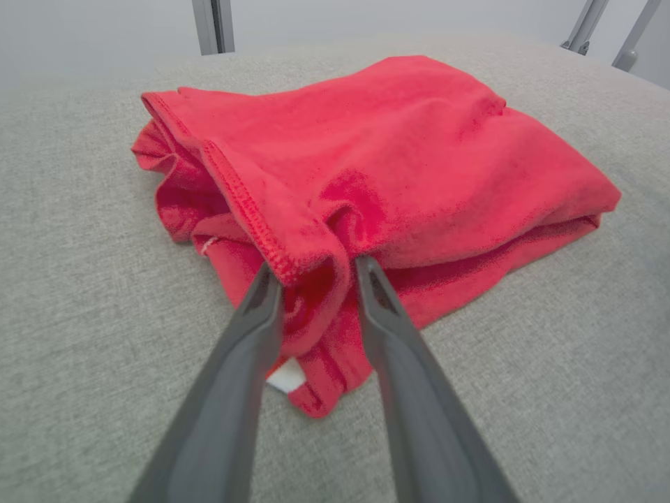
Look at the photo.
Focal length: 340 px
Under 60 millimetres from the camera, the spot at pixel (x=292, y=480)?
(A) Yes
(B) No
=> (B) No
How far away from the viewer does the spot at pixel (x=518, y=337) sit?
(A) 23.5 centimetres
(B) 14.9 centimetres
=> (B) 14.9 centimetres
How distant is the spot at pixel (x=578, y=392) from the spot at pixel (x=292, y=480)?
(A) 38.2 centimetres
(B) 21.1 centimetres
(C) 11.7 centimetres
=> (C) 11.7 centimetres
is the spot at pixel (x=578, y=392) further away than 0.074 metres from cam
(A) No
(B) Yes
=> (B) Yes
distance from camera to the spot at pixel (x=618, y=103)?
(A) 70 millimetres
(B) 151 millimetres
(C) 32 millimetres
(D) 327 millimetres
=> (D) 327 millimetres
